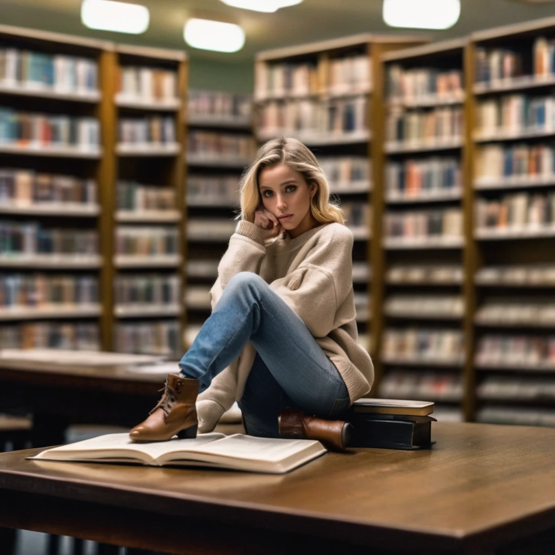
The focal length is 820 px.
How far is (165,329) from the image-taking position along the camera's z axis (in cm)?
585

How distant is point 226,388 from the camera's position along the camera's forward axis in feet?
5.85

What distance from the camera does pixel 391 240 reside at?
5559mm

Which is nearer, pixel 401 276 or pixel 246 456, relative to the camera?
pixel 246 456

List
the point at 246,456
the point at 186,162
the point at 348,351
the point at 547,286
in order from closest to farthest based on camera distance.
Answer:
the point at 246,456 < the point at 348,351 < the point at 547,286 < the point at 186,162

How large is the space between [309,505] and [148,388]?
1.31 metres

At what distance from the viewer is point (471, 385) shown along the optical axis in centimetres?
522

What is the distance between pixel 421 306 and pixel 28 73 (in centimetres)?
298

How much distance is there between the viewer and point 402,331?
561 centimetres

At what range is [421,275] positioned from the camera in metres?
5.47

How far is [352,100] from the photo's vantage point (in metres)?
5.65

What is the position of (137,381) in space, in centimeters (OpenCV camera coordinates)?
(-41, 30, 240)

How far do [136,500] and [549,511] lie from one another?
609 millimetres

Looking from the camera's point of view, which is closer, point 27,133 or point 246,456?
point 246,456

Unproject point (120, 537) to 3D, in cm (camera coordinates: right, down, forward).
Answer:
(-25, 42, 133)

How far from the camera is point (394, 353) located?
5.59 metres

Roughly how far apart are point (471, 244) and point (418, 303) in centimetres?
57

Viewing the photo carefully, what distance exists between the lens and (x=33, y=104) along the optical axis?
5.54 metres

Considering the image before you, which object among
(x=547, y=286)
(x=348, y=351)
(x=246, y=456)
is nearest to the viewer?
(x=246, y=456)

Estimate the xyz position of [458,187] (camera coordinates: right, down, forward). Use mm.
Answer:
(1179, -589, 5352)

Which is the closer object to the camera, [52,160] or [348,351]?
[348,351]

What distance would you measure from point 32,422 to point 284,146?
5.55 feet

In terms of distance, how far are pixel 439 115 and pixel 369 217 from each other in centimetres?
81
